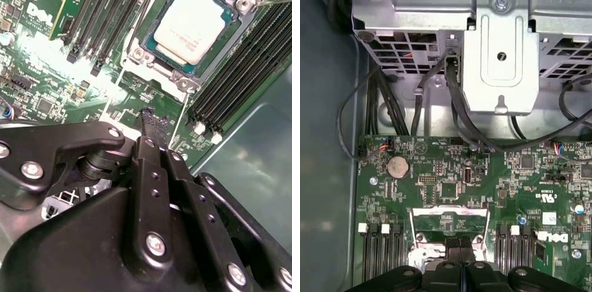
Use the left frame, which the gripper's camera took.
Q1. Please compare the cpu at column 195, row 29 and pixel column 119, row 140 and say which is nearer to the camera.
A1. pixel column 119, row 140

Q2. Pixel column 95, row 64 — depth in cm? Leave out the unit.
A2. 18.7

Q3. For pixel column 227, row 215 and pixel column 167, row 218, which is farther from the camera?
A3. pixel column 227, row 215

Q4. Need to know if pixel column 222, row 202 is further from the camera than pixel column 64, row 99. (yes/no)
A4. No.

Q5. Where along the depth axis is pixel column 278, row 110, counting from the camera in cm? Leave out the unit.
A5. 20.2

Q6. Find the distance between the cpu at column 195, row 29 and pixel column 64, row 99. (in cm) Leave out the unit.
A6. 12.5

